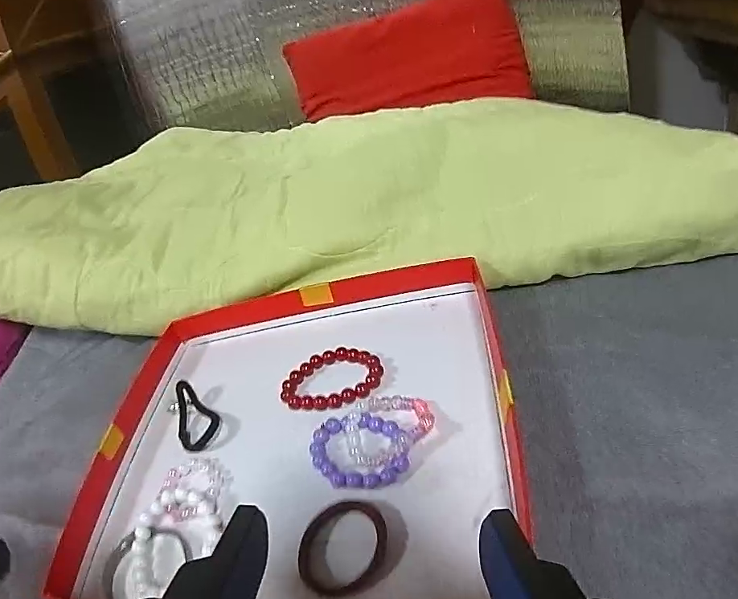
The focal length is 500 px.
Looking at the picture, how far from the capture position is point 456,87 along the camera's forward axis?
0.75m

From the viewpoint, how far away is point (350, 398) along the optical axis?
30.1 centimetres

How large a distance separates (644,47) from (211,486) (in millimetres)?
999

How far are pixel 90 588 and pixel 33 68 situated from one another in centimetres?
94.3

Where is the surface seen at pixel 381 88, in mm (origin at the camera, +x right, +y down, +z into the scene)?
(21, -365, 795)

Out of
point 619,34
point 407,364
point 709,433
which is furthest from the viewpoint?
point 619,34

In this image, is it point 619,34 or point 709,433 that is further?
point 619,34

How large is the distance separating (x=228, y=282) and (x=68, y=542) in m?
0.24

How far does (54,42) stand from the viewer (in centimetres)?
75.4

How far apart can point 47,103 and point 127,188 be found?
45.2 cm

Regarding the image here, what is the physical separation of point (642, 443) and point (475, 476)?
0.10 meters

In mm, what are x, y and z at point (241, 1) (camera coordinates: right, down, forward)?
(-238, -587, 805)

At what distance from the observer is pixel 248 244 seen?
1.367 ft

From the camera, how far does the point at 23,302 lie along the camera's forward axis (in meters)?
0.43

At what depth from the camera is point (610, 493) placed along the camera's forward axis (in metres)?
0.21

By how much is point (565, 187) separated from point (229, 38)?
775mm

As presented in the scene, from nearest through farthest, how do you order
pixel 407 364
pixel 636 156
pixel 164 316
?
pixel 407 364 → pixel 636 156 → pixel 164 316

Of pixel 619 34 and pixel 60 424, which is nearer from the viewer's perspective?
pixel 60 424

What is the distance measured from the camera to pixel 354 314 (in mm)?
384

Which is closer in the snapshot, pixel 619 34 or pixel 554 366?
pixel 554 366

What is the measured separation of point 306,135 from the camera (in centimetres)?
65.1

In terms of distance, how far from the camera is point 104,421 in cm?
36.4

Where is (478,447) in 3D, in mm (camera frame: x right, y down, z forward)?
(59, 78, 252)
